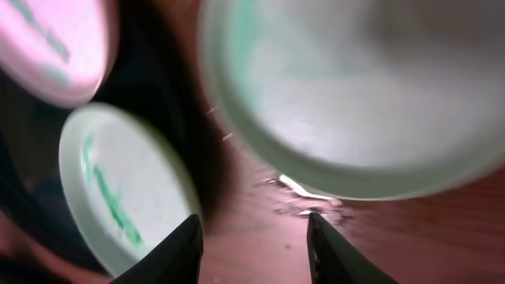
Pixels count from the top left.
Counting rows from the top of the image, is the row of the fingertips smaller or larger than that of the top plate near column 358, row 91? Larger.
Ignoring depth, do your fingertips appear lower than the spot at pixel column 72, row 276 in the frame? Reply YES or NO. NO.
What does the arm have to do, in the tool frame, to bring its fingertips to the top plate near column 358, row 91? Right 65 millimetres, then up 35 millimetres, then forward 80 millimetres.
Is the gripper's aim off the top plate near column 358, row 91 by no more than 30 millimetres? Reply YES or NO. NO.
